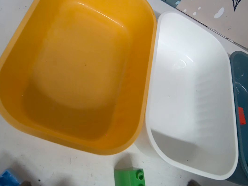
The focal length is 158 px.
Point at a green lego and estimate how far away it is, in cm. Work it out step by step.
Position in the image: (129, 183)
Edge pixels: (115, 185), (145, 182)
Size in the image = sqrt((145 - 115)^2 + (185 - 182)^2) = 30 px
Real size ≈ 4.1 cm
Depth = focal length * real size / size in the image = 158 * 4.1 / 30 = 21.6 cm
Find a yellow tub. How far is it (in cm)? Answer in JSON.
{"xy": [79, 58], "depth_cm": 25.4}
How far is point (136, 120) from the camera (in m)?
0.193
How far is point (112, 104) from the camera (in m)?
0.250
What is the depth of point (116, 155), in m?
0.234
